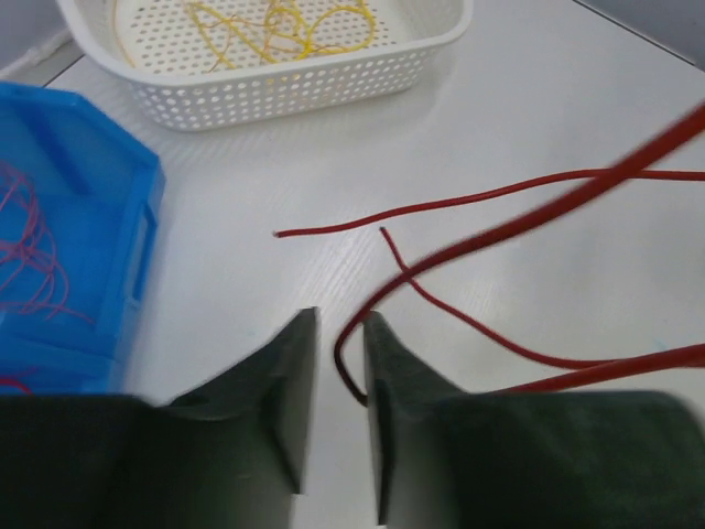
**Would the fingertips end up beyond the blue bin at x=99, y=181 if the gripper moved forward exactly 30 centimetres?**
Yes.

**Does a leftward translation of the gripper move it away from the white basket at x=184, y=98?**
No.

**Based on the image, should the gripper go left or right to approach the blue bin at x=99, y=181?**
Left.

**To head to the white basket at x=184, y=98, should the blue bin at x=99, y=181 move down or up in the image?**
Up.

